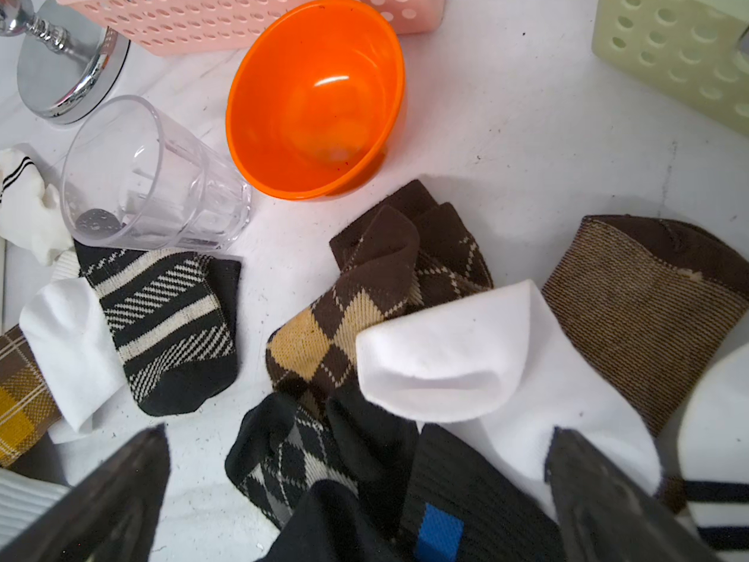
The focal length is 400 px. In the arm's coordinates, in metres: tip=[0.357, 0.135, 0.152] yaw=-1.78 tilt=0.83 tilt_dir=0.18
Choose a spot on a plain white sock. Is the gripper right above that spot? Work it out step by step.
Plain white sock: pixel (476, 362)
Going straight down, the gripper lands at: (428, 412)
Error right in the picture ~ 0.019 m
Error up in the picture ~ 0.018 m
Picture right, in the arm's axes = (cos(yaw), sin(yaw)) = (cos(-1.78), sin(-1.78)) = (-0.208, -0.978)
Picture up, in the arm's axes = (-sin(yaw), cos(yaw)) = (0.978, -0.208)
Move = error right * picture right + error up * picture up = 0.019 * (-0.208, -0.978) + 0.018 * (0.978, -0.208) = (0.014, -0.022) m
Target = tip + move = (0.357, 0.135) + (0.014, -0.022) = (0.371, 0.113) m
Length of the move = sqrt(0.014**2 + (-0.022)**2) = 0.026 m
Lined up (within 0.02 m)? 0.026 >= 0.02, so no
